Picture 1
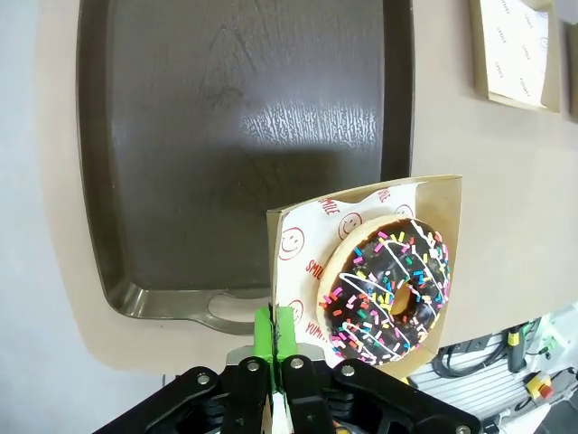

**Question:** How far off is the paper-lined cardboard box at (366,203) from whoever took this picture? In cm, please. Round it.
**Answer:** about 16 cm

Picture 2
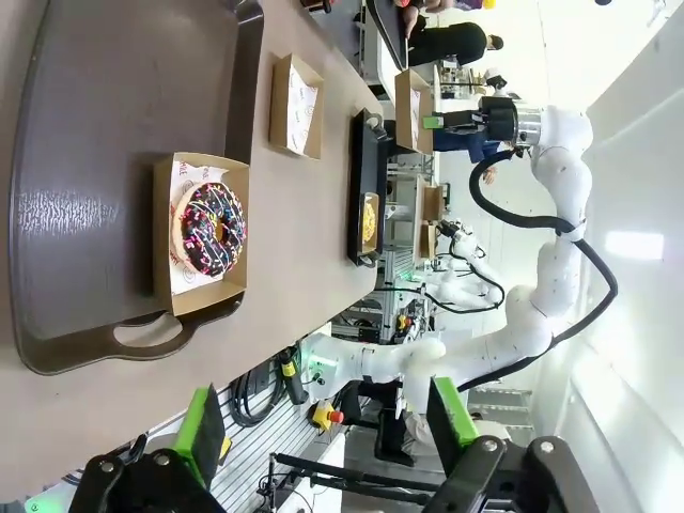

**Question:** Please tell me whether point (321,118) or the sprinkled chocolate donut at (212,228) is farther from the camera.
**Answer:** point (321,118)

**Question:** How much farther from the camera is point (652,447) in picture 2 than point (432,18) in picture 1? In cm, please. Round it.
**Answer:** 133 cm

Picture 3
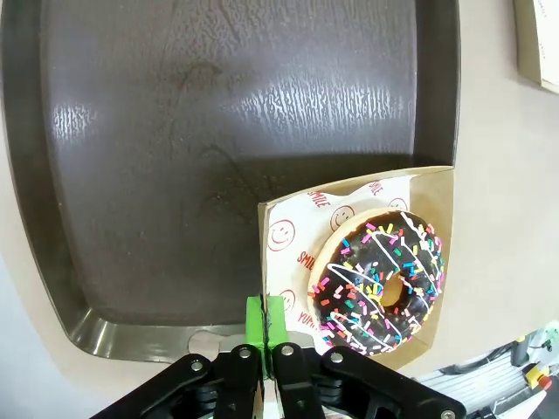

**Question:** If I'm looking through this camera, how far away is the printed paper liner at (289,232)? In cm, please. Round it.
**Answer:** about 15 cm

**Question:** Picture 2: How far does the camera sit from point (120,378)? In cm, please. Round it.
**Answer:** about 30 cm

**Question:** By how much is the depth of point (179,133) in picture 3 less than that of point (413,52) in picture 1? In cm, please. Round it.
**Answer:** 6 cm

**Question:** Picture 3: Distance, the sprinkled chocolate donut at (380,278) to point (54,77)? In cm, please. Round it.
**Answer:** about 24 cm

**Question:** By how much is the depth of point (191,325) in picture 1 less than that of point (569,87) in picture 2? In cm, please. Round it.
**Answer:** 321 cm

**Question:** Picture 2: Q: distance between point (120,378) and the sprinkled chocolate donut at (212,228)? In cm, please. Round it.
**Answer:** about 17 cm

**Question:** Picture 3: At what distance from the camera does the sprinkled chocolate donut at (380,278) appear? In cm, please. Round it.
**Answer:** about 17 cm

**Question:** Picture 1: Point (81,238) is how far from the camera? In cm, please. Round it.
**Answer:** about 28 cm

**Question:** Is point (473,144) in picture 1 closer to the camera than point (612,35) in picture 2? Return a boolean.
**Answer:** true

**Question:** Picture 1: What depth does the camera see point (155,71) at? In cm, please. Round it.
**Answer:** about 24 cm

